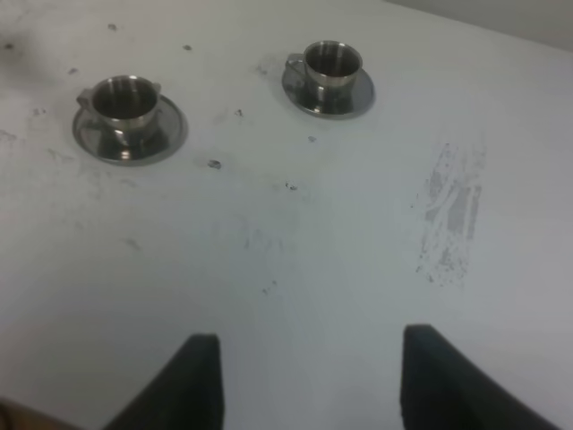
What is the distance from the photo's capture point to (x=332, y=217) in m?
0.46

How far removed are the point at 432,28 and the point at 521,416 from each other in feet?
2.05

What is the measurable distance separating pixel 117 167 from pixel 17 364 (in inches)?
7.01

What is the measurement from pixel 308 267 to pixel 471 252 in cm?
13.7

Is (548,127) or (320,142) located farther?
(548,127)

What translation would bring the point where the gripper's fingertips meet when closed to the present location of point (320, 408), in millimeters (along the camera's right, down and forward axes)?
(18, 95, 236)

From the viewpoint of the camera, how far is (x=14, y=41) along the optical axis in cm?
55.2

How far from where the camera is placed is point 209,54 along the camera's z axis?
57.6 centimetres

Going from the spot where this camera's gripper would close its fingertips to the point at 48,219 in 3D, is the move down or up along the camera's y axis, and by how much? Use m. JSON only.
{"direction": "up", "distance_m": 0.027}

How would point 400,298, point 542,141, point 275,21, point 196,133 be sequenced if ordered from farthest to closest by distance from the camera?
point 275,21, point 542,141, point 196,133, point 400,298

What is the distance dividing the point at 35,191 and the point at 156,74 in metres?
0.17

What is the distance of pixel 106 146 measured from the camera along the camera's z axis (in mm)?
464

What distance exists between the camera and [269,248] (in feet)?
1.41

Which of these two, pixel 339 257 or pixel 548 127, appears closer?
pixel 339 257

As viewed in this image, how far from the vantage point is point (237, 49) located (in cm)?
58.6

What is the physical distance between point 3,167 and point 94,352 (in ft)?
0.62

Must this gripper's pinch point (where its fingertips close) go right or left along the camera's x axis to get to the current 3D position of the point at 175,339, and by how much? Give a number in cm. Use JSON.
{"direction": "left", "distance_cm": 8.0}

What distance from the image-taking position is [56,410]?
8.7 centimetres

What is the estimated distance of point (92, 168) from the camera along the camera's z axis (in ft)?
1.51

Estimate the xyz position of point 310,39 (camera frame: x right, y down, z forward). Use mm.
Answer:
(24, -197, 613)

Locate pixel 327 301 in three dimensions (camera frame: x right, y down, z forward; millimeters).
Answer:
(29, 64, 405)

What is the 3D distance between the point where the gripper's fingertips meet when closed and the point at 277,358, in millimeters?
262

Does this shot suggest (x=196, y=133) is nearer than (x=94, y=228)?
No

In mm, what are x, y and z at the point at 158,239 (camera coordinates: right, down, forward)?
(-100, 18, 423)

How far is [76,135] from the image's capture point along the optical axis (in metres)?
0.47

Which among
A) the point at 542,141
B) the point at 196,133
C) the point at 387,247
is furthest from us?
the point at 542,141

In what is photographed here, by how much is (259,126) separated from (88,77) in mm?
173
